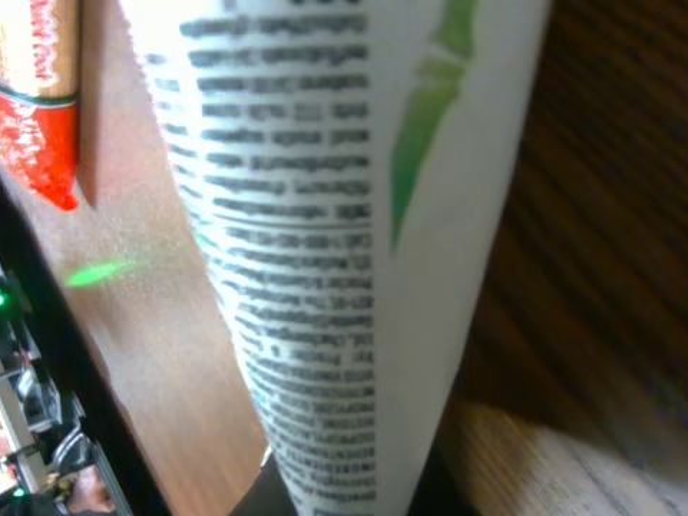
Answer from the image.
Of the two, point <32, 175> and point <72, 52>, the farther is point <32, 175>.
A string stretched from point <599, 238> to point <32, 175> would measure 263mm.
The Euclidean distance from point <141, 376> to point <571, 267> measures 265mm.
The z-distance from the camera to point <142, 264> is 221mm.
